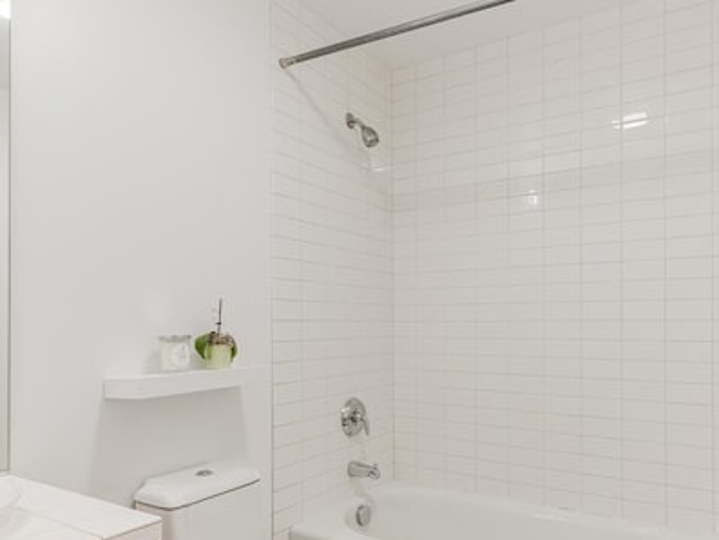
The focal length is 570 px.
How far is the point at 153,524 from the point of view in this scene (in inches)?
40.1

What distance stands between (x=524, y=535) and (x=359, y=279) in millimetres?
1315

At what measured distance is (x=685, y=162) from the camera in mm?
2159

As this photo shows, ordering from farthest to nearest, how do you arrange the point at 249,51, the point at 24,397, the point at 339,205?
the point at 339,205
the point at 249,51
the point at 24,397

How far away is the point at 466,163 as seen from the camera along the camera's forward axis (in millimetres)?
2702

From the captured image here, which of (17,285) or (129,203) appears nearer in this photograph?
(17,285)

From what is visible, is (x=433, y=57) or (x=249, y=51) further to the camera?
(x=433, y=57)

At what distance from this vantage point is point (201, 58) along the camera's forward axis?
198 cm

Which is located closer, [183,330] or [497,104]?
[183,330]

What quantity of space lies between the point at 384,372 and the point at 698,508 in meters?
1.43

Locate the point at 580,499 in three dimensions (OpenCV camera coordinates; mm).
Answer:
(926, 958, 2280)

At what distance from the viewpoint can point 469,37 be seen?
262 centimetres

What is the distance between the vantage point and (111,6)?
171 cm

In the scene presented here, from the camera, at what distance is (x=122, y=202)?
5.53ft

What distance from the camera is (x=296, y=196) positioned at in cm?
232

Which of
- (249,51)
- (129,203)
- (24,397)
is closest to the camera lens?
(24,397)

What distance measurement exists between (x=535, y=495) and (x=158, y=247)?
1824 mm

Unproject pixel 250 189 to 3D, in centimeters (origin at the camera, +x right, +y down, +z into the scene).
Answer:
(-38, -28, 212)

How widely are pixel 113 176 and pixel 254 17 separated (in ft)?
2.93

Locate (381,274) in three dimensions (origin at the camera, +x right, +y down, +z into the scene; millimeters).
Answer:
(111, 26, 2806)

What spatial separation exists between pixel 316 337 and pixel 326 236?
0.44 meters

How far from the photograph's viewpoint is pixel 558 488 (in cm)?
233

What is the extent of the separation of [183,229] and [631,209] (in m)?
1.69
